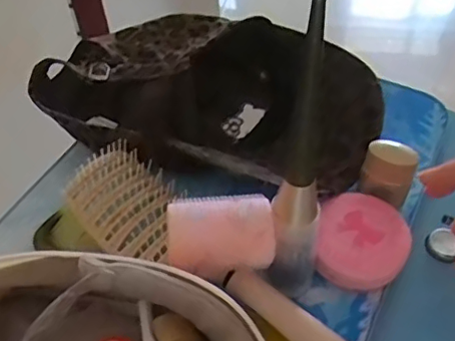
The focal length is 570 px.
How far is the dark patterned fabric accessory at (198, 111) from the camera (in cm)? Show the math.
Opposite edges: (33, 68), (383, 124)
Real size ≈ 30.6 cm
Apparent size = √((383 - 33)² + (124 - 68)²) = 354 px
Depth = focal length × real size / apparent size = 570 × 30.6 / 354 = 49.3 cm
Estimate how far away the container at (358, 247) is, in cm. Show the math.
Opposite edges: (362, 193), (362, 291)
Real size ≈ 7.0 cm
Apparent size = 291 - 193 = 98 px
Depth = focal length × real size / apparent size = 570 × 7.0 / 98 = 40.7 cm
